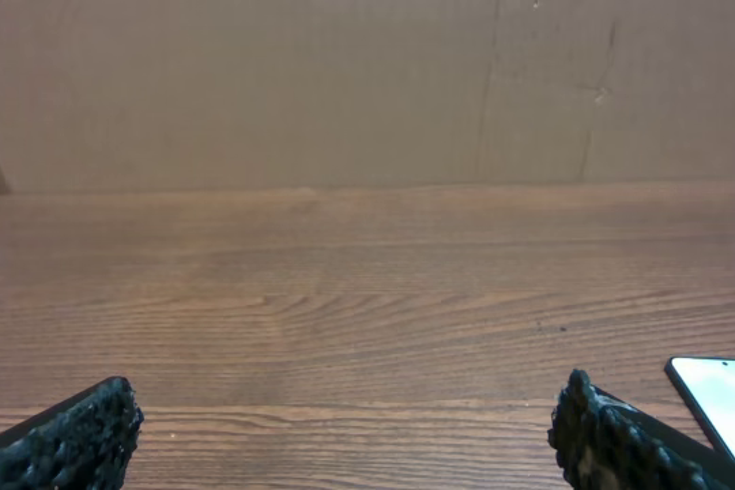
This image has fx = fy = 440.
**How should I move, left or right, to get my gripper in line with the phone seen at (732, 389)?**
right

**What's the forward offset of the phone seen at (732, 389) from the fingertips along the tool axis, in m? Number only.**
0.148

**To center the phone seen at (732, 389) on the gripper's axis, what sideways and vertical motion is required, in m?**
right by 0.251, down by 0.140

